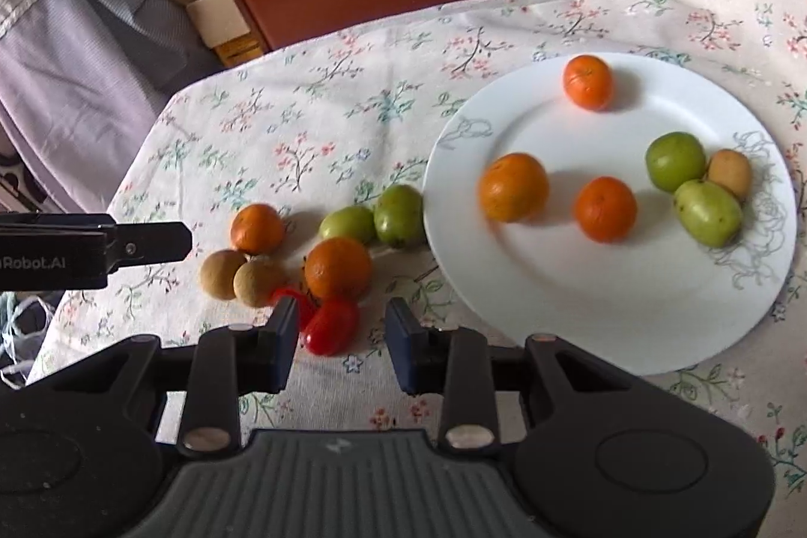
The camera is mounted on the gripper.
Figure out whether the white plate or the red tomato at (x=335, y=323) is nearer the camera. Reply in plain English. The nearer one is the white plate.
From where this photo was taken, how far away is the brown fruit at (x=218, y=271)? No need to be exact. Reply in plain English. The camera is 242 mm from the brown fruit at (x=218, y=271).
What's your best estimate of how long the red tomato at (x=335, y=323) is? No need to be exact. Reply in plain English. Maybe 29 mm.
